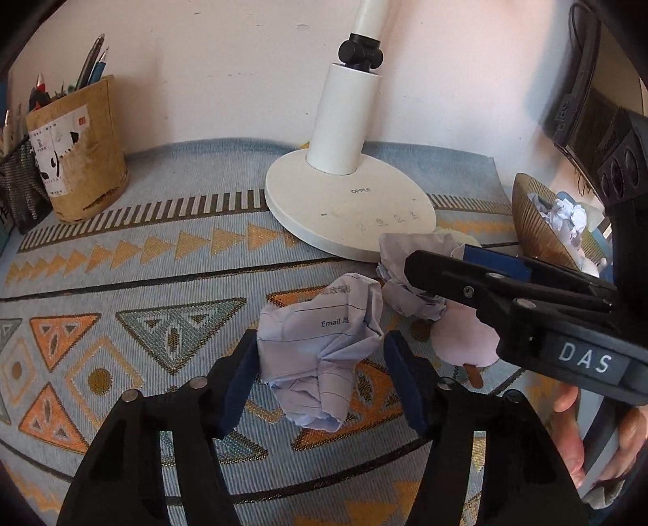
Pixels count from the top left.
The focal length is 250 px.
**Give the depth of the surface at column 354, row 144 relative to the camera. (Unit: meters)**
0.201 meters

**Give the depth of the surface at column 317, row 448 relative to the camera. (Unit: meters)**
0.098 meters

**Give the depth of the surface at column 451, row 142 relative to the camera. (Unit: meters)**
0.311 meters

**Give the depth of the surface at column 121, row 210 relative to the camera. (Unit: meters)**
0.166 meters

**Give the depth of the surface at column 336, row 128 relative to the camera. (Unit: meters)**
0.185 meters

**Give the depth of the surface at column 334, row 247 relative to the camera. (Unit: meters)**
0.167 meters

